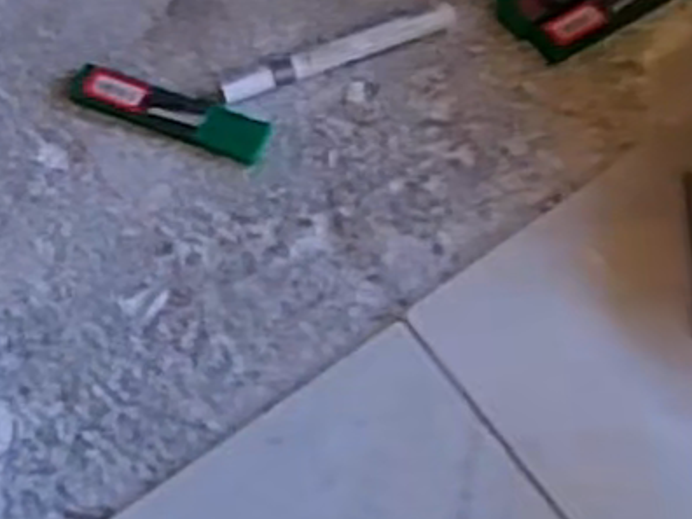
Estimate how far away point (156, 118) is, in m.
0.699
